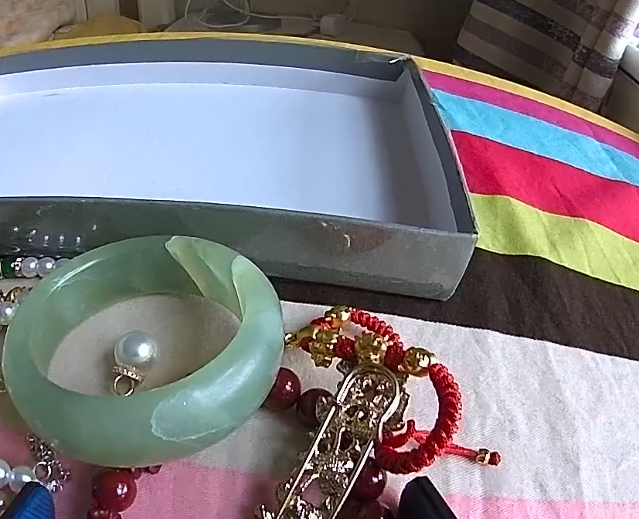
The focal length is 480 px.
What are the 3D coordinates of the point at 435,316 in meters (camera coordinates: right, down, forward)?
(0.041, 0.019, 0.165)

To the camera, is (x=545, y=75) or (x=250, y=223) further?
(x=545, y=75)

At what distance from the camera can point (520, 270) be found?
0.19m

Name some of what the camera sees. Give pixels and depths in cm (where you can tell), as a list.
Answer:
- curtain [572, 6]
- empty grey box [147, 222]: 14.8 cm
- gold pin brooch [325, 462]: 11.0 cm
- pearl pendant [132, 350]: 12.6 cm
- jade bangle [225, 392]
- red cord bracelet [441, 392]

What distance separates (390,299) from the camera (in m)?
0.17

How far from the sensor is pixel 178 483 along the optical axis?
109mm

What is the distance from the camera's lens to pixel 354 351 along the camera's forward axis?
0.12 meters

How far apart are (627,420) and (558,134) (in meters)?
0.24

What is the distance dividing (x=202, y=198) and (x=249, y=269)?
74 millimetres

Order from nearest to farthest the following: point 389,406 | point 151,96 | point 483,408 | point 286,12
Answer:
point 389,406 < point 483,408 < point 151,96 < point 286,12

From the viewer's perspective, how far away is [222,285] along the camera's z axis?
0.13 metres

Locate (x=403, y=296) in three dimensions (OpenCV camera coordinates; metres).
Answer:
(0.030, 0.012, 0.169)

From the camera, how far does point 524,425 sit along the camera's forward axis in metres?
0.14

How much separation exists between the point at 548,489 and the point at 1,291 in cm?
19.7

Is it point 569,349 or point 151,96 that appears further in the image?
point 151,96

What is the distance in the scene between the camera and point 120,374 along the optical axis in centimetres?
12.5

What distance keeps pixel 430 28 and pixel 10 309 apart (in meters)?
1.08

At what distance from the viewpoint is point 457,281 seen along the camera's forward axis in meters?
0.16
